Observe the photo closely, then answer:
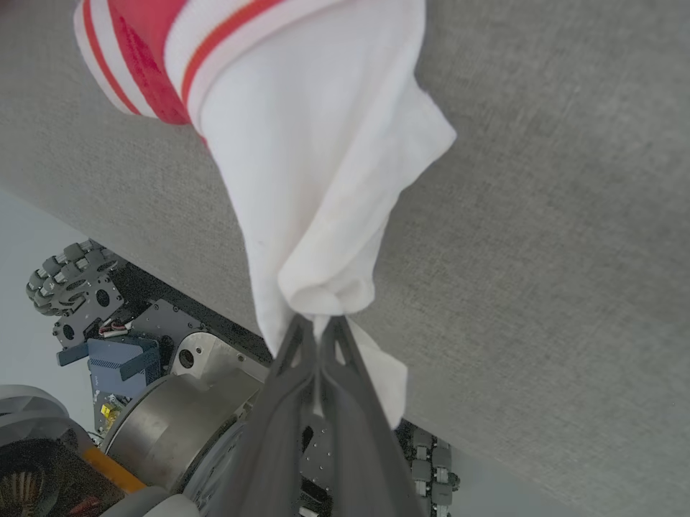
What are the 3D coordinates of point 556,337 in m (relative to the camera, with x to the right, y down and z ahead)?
(0.078, 0.030, 0.140)

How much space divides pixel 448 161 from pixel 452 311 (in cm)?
5.9

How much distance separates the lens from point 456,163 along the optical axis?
0.132 m

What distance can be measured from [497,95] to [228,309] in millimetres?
155

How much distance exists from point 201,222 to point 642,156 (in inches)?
6.83

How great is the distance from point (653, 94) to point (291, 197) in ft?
0.372

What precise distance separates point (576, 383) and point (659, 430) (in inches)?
1.31

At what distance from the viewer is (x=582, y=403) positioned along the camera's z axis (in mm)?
145

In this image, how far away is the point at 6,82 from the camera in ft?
0.624

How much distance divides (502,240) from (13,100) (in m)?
0.279

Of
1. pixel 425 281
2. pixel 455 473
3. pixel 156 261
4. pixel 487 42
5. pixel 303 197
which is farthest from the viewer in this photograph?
pixel 455 473

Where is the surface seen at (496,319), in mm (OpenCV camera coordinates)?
(58, 24, 145)

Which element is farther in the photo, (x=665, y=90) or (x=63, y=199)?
(x=63, y=199)

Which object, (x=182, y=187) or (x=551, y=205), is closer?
(x=551, y=205)

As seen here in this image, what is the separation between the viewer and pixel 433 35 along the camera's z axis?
123 mm

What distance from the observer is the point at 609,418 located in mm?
144

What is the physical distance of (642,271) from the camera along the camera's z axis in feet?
0.414

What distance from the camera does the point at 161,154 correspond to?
0.168 m

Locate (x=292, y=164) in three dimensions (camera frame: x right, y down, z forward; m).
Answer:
(-0.013, -0.024, 0.090)

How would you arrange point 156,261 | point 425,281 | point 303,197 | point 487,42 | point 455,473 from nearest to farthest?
point 303,197 < point 487,42 < point 425,281 < point 156,261 < point 455,473

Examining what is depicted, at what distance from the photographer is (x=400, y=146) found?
3.91 inches

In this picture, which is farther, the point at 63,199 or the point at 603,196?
the point at 63,199

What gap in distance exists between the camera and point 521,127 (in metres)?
0.124
